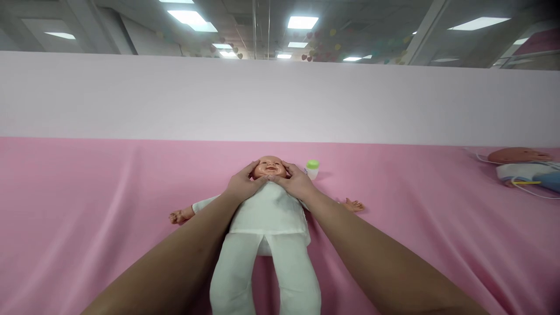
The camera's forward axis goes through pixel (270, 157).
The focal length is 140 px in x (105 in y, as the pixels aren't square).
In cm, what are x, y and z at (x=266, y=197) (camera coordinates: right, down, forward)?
(-1.0, 12.8, 33.4)

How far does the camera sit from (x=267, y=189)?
14.06 inches

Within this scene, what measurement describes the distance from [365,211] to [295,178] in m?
0.23

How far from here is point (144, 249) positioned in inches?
10.72

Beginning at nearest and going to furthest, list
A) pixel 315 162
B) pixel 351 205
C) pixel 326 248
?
pixel 326 248, pixel 351 205, pixel 315 162

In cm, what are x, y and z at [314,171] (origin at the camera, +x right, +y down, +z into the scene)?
(14.6, 6.5, 46.6)

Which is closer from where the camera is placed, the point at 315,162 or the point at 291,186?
the point at 291,186

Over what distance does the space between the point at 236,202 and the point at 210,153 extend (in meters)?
0.50

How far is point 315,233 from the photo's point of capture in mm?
320

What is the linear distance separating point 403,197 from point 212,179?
0.64m

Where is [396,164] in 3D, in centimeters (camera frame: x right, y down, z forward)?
(56.7, 4.5, 63.0)

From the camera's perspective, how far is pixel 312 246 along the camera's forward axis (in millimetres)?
297

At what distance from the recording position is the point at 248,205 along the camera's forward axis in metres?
0.32

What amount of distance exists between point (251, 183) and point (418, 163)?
30.88 inches

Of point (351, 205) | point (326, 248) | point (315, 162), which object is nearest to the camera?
point (326, 248)

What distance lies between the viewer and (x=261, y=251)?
0.856ft

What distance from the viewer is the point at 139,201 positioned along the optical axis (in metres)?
0.40

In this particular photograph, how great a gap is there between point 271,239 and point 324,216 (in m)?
0.12

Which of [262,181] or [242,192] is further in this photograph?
[262,181]

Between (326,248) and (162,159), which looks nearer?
(326,248)

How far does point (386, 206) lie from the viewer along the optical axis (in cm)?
39.6

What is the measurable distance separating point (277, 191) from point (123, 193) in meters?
0.48

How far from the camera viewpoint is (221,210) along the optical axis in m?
0.28
